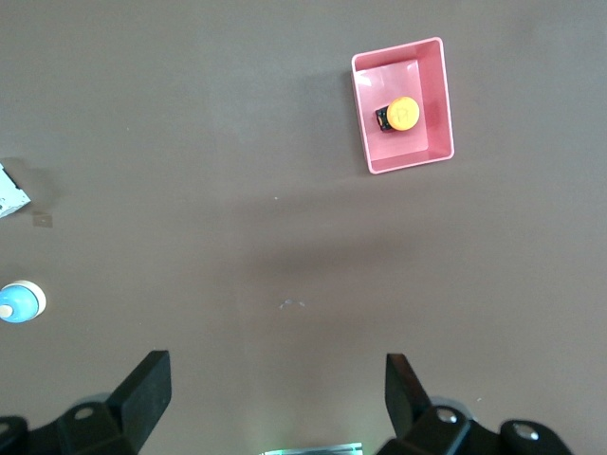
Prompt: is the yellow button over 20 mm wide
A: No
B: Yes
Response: B: Yes

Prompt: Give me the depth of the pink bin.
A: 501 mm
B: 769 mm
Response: A: 501 mm

